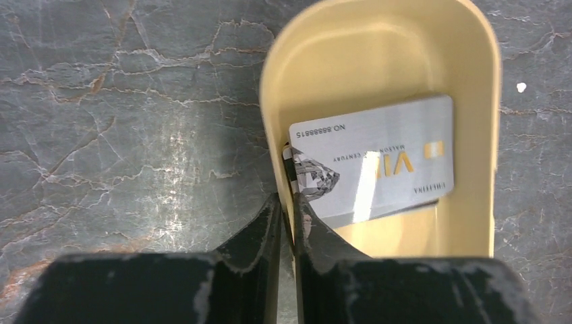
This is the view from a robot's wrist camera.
What's the range from the camera to point (37, 47)? Use a full sentence.
The range from the camera to point (37, 47) is 0.131 metres.

Looking at this photo, is point (436, 44) or point (59, 41) farther from where the picture was taken? Use a full sentence.
Between point (59, 41) and point (436, 44), the one that lies farther from the camera is point (436, 44).

distance camera point (48, 254)
Use a full sentence.
The camera is separated from point (48, 254) by 0.155 metres.

Give me the range from the camera to point (407, 46). Use a full sentence.
From the lens, point (407, 46) is about 0.156 metres away.

Depth reading at point (480, 136)? Use a full sentence.
Along the camera's viewing axis, point (480, 136) is 0.146 metres out.

Give me the range from the camera to point (307, 131). Use a full sentence.
In this image, the depth of point (307, 131) is roughly 0.144 metres.

What's the straight distance from point (48, 254) over to point (307, 131)? Tell me briefly.
Straight-line distance, point (48, 254) to point (307, 131): 0.153 metres.

Please determine how far apart point (37, 47) and point (436, 44) are. Use a full sentence.
The distance separating point (37, 47) and point (436, 44) is roughly 0.192 metres.

